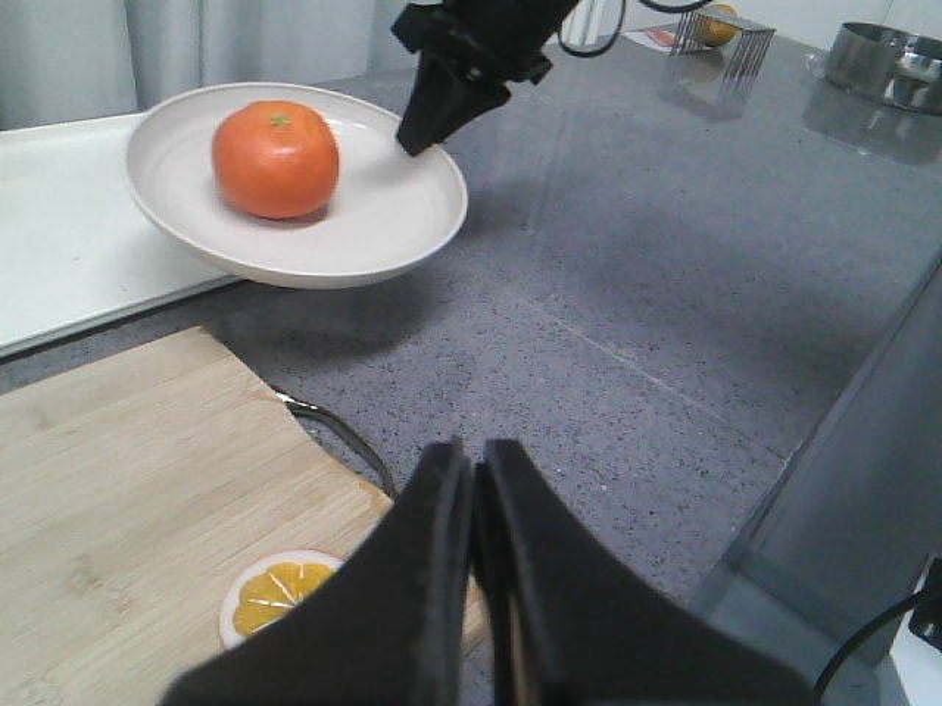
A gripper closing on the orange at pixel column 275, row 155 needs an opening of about 6.9 cm.
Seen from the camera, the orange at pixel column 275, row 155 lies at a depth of 39.9 cm.
